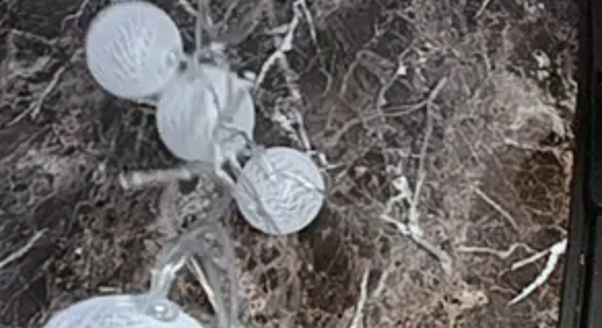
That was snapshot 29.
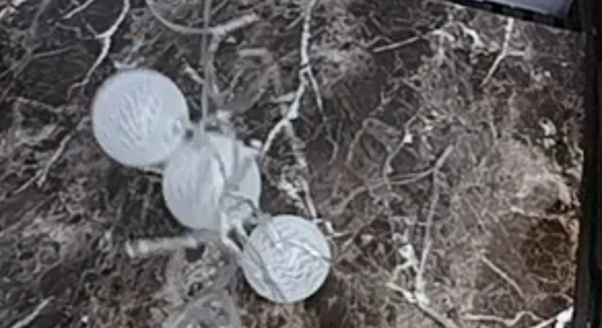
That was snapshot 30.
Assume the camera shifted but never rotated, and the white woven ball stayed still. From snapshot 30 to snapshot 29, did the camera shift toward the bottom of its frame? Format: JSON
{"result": "yes"}

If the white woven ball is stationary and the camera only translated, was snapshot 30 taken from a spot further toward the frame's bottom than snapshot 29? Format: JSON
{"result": "no"}

